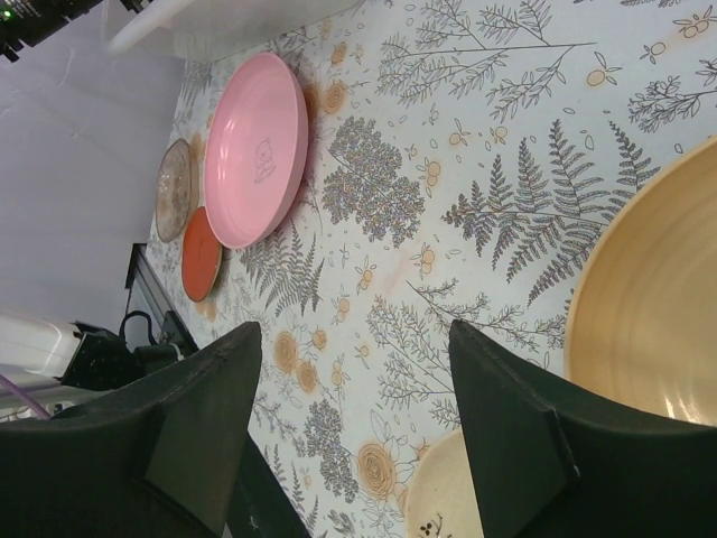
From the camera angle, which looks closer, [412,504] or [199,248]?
[412,504]

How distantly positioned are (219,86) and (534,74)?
0.452 metres

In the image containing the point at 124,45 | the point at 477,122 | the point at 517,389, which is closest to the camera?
the point at 517,389

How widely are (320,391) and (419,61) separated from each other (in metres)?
0.274

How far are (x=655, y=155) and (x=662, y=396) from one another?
110 mm

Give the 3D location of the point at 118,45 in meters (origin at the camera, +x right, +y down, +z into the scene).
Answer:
(-0.266, -0.253, 0.482)

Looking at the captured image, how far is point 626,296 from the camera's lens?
197 millimetres

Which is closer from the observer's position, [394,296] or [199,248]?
[394,296]

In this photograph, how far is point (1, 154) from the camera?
2.057 ft

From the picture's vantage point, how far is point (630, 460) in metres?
0.050

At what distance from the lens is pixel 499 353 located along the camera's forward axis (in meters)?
0.110

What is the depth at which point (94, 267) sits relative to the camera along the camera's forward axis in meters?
0.779

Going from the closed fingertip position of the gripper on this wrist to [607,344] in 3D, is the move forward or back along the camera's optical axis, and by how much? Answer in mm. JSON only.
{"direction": "forward", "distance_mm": 51}

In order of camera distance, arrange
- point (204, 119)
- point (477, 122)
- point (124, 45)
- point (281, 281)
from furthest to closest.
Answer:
1. point (204, 119)
2. point (124, 45)
3. point (281, 281)
4. point (477, 122)

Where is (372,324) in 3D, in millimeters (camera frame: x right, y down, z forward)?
(10, 39, 338)

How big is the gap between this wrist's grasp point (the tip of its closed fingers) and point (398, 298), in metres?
0.172

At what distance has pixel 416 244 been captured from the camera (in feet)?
1.013

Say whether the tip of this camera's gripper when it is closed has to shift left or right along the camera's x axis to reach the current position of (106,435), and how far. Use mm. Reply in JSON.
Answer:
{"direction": "left", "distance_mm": 33}

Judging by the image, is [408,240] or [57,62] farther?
[57,62]

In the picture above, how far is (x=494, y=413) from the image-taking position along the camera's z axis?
9.9 cm

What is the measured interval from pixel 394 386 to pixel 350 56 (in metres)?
0.274

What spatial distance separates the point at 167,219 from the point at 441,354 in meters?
0.551

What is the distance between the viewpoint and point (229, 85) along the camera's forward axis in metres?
0.485

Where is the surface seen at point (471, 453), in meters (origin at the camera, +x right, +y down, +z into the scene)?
(0.031, 0.049, 0.120)

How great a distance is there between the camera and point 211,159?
52.2cm

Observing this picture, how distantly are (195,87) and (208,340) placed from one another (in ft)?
1.210

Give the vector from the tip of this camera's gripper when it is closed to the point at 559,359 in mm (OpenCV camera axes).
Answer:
(107, 26, 82)
